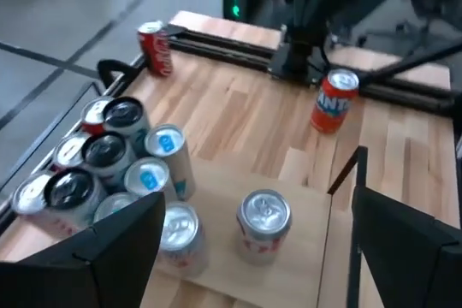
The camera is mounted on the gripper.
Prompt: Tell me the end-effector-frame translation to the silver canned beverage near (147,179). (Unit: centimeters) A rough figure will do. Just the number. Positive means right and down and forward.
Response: (-10, 8, 20)

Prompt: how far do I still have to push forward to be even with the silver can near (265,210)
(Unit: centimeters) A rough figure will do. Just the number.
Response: 18

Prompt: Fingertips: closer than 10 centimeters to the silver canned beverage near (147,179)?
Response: no

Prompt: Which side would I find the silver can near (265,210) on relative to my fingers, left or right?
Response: right

